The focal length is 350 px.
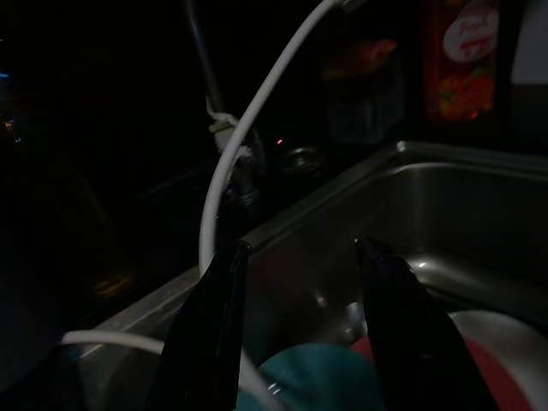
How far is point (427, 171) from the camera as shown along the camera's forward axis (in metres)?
0.501

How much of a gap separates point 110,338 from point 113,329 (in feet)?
0.049

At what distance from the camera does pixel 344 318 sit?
1.675 ft

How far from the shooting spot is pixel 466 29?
46.3 cm

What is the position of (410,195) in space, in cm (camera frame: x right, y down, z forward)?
(20.0, -1.1, 51.6)

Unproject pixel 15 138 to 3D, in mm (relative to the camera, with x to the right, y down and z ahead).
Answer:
(-206, -51, 274)

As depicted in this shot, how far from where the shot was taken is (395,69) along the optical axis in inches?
20.54

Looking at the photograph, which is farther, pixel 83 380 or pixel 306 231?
pixel 306 231

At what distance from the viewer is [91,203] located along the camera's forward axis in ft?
1.067

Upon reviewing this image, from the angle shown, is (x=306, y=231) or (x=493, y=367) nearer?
(x=493, y=367)

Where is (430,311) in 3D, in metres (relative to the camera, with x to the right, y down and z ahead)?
(0.033, 0.023, 0.074)

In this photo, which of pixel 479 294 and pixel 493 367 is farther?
pixel 479 294

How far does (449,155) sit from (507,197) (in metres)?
0.095

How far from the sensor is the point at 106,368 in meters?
0.310

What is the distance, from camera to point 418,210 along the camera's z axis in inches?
20.48

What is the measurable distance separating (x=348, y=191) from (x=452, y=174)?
0.148 meters

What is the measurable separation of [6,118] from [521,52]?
2.380 ft

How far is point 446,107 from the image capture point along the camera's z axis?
517 mm

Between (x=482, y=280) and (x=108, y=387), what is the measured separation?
0.484 metres

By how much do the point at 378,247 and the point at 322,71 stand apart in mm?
477

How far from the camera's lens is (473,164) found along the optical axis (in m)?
0.466
